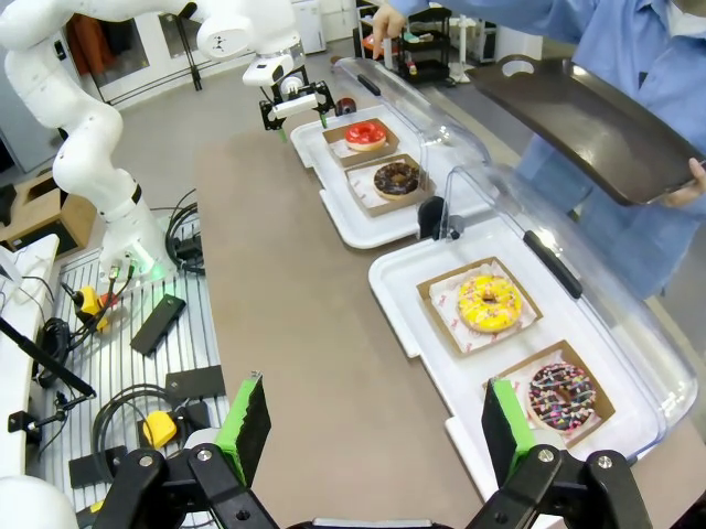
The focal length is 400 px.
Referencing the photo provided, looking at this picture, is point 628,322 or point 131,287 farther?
point 131,287

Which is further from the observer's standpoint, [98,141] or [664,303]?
[664,303]

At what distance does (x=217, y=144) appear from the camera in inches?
38.61

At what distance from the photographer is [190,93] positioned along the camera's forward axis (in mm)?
3350

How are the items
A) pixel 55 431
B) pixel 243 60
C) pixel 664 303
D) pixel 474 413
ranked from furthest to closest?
pixel 243 60
pixel 664 303
pixel 55 431
pixel 474 413

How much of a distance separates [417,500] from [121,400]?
573mm

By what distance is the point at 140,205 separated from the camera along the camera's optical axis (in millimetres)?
837

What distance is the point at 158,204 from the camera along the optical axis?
2.222 metres

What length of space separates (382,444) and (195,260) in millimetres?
641

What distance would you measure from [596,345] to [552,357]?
9.1 cm

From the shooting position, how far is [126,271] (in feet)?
2.798

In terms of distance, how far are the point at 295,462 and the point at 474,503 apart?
8.97 inches

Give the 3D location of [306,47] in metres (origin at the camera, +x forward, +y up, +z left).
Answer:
(3.566, 2.269, 0.478)

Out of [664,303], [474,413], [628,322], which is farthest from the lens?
[664,303]

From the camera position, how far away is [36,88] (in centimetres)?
50.9

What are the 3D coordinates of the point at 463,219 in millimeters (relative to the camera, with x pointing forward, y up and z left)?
(627, 87, -178)

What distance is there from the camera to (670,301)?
149.9cm

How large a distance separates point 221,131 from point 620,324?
2.894 m

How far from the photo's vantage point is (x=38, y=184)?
2166 millimetres

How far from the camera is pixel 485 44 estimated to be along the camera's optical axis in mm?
3120

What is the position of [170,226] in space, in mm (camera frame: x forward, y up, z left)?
(947, 121, 468)

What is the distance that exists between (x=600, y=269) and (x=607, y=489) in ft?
1.220

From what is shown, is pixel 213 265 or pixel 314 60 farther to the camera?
pixel 314 60
